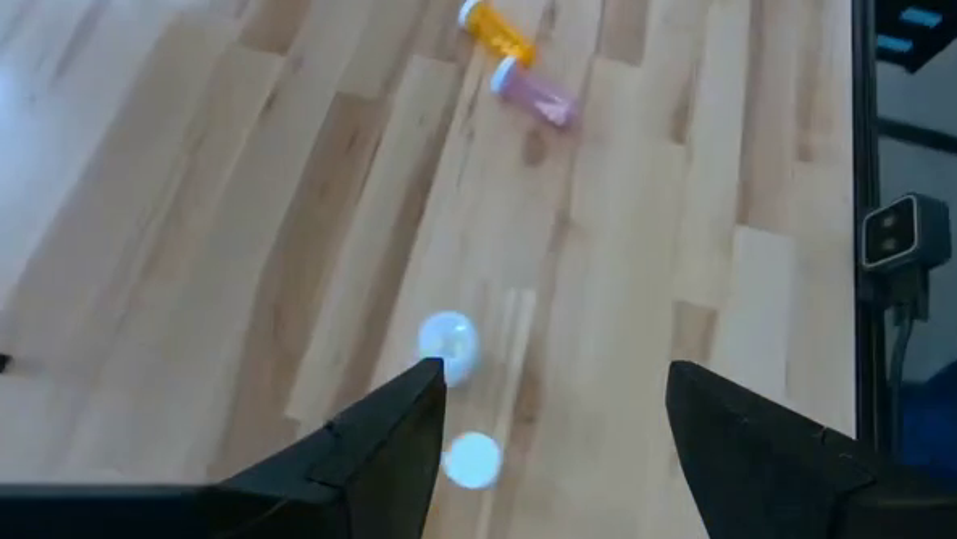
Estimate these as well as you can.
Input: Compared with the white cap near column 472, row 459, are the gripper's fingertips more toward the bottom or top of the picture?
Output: The gripper's fingertips are closer to the top edge than the white cap near column 472, row 459.
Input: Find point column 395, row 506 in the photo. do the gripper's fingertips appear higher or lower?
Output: The gripper's fingertips are higher in the photo.
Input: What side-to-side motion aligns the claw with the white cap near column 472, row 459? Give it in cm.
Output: For the fingers to line up with the white cap near column 472, row 459, the hand should shift 3.4cm left.
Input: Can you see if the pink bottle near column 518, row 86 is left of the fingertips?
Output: yes
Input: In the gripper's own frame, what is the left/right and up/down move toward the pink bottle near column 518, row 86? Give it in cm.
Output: The alignment correction needed for the pink bottle near column 518, row 86 in the end effector's frame is 1.2cm left and 6.9cm up.
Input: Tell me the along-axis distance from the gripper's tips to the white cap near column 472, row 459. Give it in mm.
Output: In the gripper's forward direction, the gap from the tips to the white cap near column 472, row 459 measures 113mm.
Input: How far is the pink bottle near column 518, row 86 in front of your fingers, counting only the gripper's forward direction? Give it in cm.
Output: Along the tool axis, the pink bottle near column 518, row 86 sits beyond the tool tip by 32.5cm.
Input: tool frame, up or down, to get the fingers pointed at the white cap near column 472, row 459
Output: To aim directly at the white cap near column 472, row 459, the end effector must shift, in its own frame, down.
